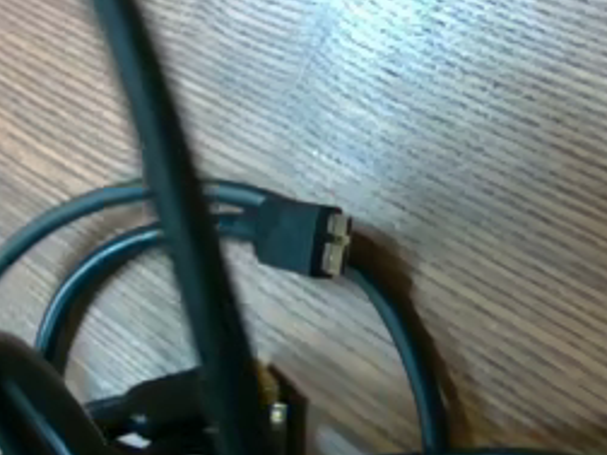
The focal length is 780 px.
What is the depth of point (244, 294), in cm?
18.8
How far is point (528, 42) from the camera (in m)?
0.15
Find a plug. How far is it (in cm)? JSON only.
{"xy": [302, 229], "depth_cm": 15.9}
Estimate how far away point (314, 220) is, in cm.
15.7
